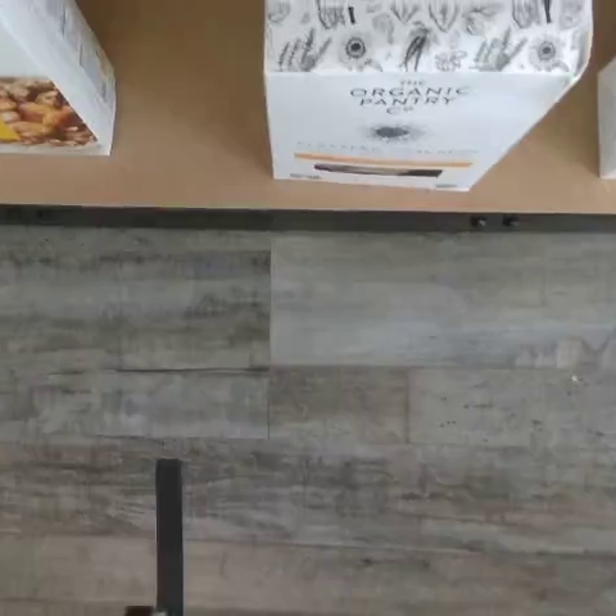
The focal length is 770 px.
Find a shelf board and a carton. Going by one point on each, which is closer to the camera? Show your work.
Shelf board: pixel (193, 135), depth: about 49.2 cm
Carton: pixel (392, 93), depth: about 32.1 cm
Depths: 32.1 < 49.2
Answer: carton
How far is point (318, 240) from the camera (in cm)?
55.6
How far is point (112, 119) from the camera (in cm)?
48.9
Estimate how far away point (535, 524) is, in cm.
52.9
